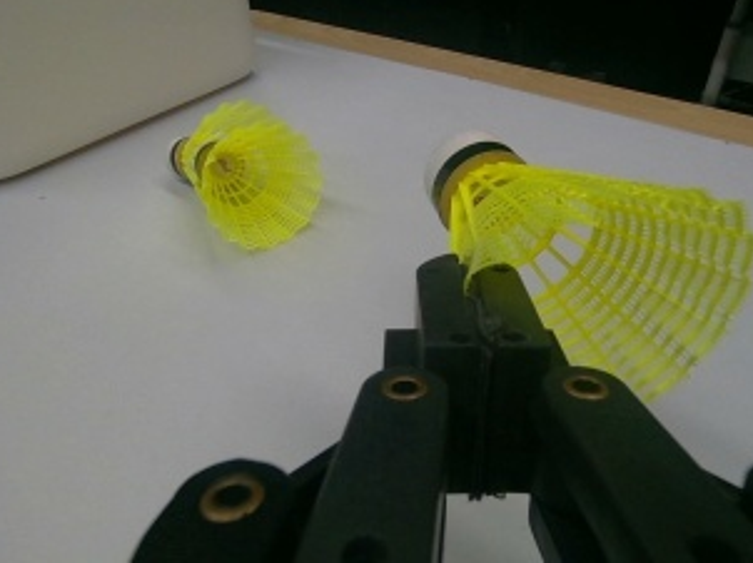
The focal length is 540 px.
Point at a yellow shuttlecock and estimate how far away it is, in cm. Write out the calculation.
Location: (245, 160)
Endpoints: (205, 117), (298, 228)
Size in the image = √((298 − 205)² + (228 − 117)²) = 145 px
True size ≈ 7.5 cm
Depth = focal length × true size ÷ size in the image = 540 × 7.5 ÷ 145 = 27.9 cm
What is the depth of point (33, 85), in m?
0.325
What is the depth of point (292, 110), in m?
0.409
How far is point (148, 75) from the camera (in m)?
0.380
